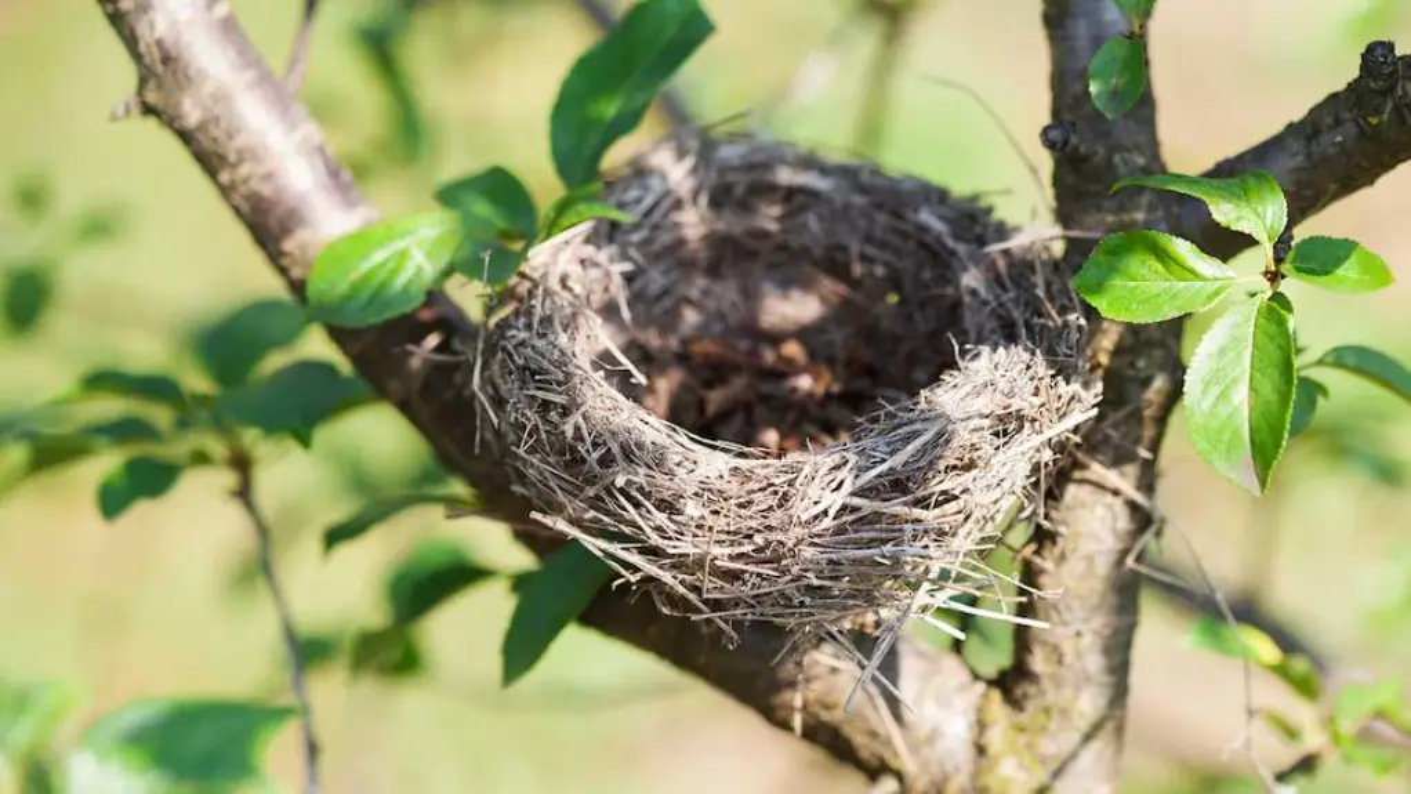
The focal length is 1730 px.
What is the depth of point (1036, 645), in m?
0.48
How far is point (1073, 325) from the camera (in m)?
0.45
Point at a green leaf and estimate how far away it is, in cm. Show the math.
Position in the image: (1243, 392)
Edge pixels: (1234, 482), (1254, 298)
Size in pixels = sqrt((1254 - 1234)^2 + (482 - 298)^2) = 185 px
True size: about 4.0 cm
Depth = focal length * true size / size in pixels = 1730 * 4.0 / 185 = 37.4 cm
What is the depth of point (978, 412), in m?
0.44
